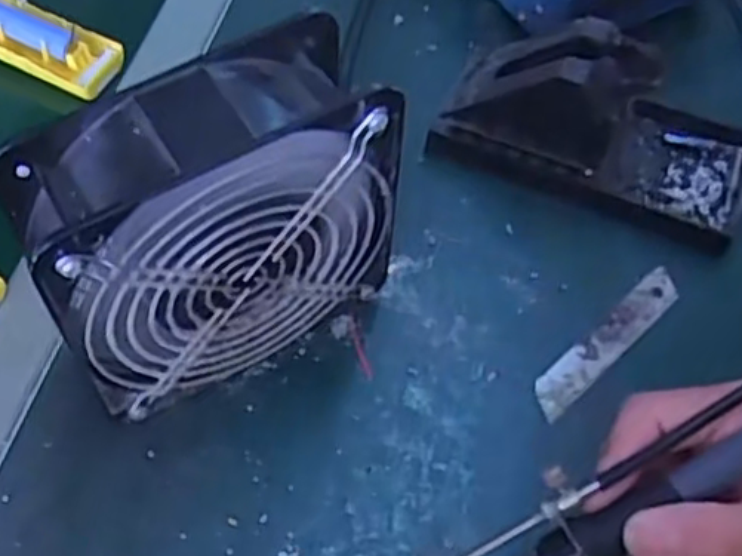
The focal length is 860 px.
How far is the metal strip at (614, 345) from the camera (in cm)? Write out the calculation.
Opposite edges: (539, 406), (672, 279)
True size: about 8.7 cm
Apparent size = sqrt((672 - 539)^2 + (406 - 279)^2) = 184 px
Distance = focal length * true size / apparent size = 860 * 8.7 / 184 = 40.7 cm
